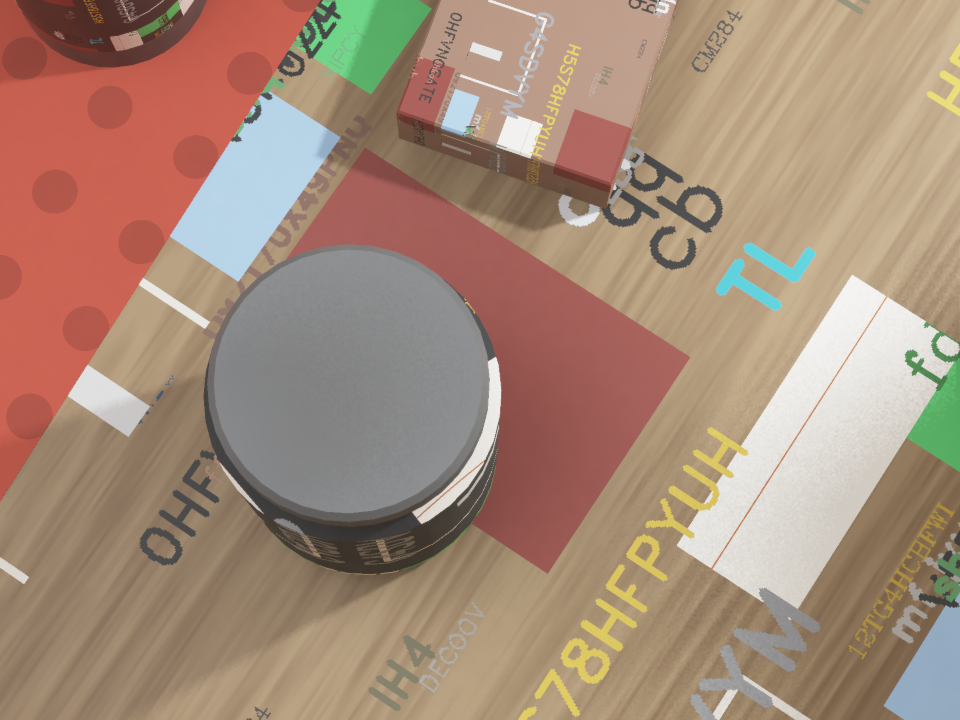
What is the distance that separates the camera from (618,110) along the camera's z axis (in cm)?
66.3

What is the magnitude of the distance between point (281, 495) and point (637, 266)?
18.1 cm

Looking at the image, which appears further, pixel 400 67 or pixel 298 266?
pixel 400 67

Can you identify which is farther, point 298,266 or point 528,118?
point 528,118

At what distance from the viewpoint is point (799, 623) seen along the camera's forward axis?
2.163 feet

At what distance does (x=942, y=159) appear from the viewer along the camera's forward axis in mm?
690

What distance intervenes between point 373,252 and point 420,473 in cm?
6.1

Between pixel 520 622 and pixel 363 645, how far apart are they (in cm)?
5.0

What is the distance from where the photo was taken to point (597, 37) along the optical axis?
26.29 inches

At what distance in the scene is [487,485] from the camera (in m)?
0.64

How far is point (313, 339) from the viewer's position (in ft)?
1.83

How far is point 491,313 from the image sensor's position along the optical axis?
0.68 meters

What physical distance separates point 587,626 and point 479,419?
13.0cm

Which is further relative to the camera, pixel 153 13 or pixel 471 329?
pixel 153 13

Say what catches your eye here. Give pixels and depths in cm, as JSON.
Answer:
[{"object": "jar", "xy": [356, 407], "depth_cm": 55.4}]

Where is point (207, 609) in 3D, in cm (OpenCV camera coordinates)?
(-8.6, 7.9, 66.0)

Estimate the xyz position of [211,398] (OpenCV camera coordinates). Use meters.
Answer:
(-0.071, 0.010, 0.555)

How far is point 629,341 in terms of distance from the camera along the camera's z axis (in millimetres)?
677
